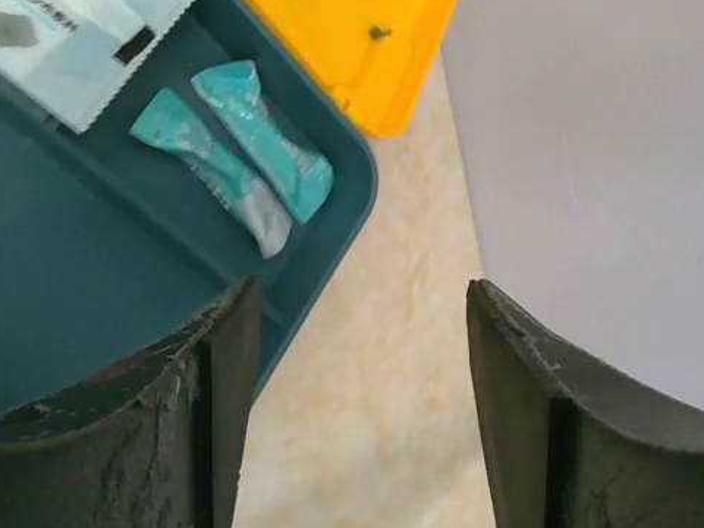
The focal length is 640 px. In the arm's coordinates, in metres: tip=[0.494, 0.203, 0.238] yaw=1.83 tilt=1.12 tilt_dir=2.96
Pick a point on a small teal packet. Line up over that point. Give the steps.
Small teal packet: at (295, 169)
Going straight down, the gripper lands at: (173, 279)
Error right in the image ≈ 0.049 m
Error up in the image ≈ 0.043 m
Image right, in the arm's axes = (cos(yaw), sin(yaw)) = (cos(1.83), sin(1.83)) = (-0.256, 0.967)
Image up, in the arm's axes = (-sin(yaw), cos(yaw)) = (-0.967, -0.256)
Move = error right * image right + error up * image up = 0.049 * (-0.256, 0.967) + 0.043 * (-0.967, -0.256) = (-0.054, 0.036) m
New position = tip + move = (0.494, 0.203) + (-0.054, 0.036) = (0.440, 0.239) m
Distance to move = sqrt((-0.054)^2 + 0.036^2) = 0.065 m
Already lined up (within 0.02 m)? 0.065 >= 0.02, so no
